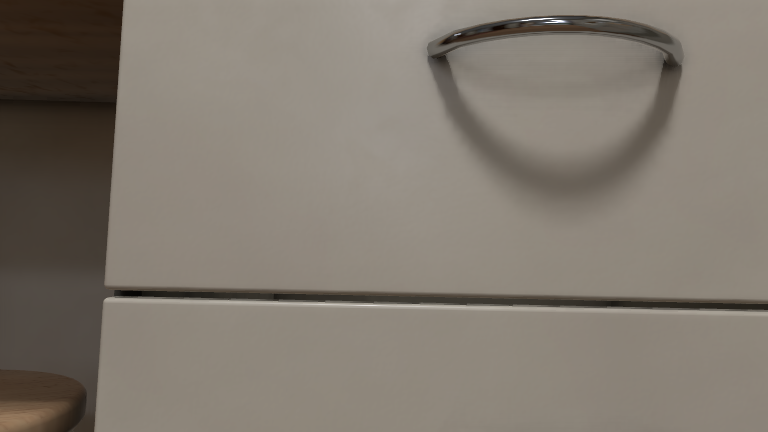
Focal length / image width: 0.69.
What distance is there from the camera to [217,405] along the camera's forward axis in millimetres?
288

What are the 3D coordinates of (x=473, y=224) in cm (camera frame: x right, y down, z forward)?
(5.0, 0.5, 30.0)

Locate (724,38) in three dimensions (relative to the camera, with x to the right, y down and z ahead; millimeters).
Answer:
(198, -103, 314)

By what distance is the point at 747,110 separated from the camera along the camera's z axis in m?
0.310

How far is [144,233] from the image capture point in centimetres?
29.5

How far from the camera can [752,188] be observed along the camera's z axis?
306 mm

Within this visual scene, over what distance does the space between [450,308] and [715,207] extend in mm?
161

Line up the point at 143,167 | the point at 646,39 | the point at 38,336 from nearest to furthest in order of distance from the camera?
1. the point at 646,39
2. the point at 143,167
3. the point at 38,336

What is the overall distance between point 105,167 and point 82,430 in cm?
35.5

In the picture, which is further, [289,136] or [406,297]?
[406,297]

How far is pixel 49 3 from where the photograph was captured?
1.525 ft

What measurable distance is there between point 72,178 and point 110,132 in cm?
8.2

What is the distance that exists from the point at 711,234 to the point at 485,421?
0.539 ft

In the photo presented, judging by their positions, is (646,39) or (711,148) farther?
(711,148)

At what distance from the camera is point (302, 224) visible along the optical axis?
0.298 meters

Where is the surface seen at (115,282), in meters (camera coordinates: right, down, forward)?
(-0.146, 0.036, 0.292)

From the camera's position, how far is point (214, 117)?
0.990 ft

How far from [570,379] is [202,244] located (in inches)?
8.44

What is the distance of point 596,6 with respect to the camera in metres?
0.313

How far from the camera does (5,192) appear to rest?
2.435 feet

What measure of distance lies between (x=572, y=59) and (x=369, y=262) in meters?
0.165

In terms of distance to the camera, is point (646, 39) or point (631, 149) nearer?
point (646, 39)

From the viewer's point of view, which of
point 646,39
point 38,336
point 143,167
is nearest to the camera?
point 646,39
